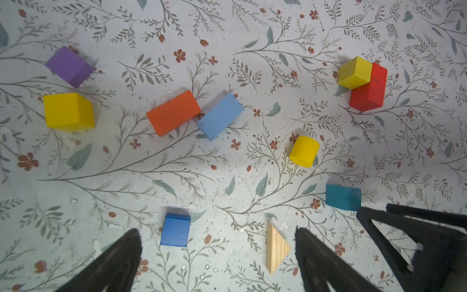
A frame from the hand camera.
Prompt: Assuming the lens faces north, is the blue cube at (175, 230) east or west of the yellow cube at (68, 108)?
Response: east

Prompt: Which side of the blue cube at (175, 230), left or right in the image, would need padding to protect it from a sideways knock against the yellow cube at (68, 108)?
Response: left

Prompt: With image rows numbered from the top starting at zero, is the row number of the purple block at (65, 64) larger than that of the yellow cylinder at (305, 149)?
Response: no

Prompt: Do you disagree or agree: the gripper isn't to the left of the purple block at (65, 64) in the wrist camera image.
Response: agree

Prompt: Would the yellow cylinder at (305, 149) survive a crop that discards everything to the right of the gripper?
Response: no

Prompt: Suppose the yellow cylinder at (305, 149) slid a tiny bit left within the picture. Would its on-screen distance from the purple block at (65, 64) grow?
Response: no

